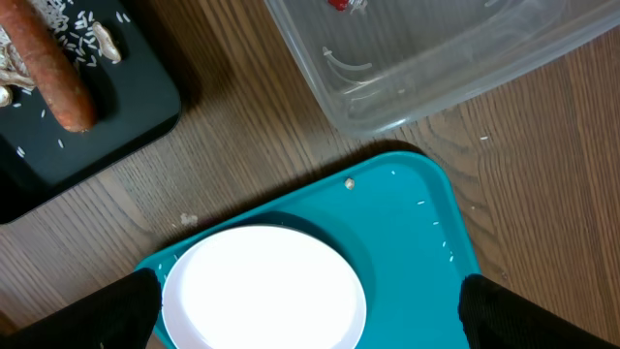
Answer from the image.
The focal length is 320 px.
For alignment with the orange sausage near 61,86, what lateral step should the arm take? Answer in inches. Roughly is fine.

7 left

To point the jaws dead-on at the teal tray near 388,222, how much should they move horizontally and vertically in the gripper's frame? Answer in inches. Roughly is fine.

3 right, 4 down

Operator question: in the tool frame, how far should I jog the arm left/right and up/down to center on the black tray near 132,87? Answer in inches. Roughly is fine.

5 left, 1 up

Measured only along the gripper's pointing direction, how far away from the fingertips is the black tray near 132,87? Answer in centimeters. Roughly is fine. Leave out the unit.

17

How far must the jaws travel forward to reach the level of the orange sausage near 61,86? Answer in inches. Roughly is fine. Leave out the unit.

6

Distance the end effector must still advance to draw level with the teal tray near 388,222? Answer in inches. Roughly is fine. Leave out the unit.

7

